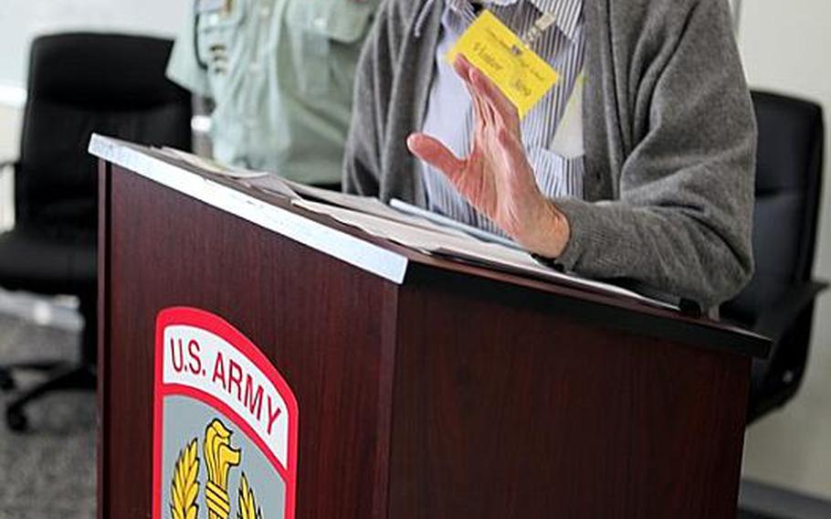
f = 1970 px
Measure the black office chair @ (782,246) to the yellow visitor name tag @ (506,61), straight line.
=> Roughly 1.32 m
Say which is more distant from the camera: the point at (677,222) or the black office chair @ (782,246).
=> The black office chair @ (782,246)
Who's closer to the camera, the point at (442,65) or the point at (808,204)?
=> The point at (442,65)
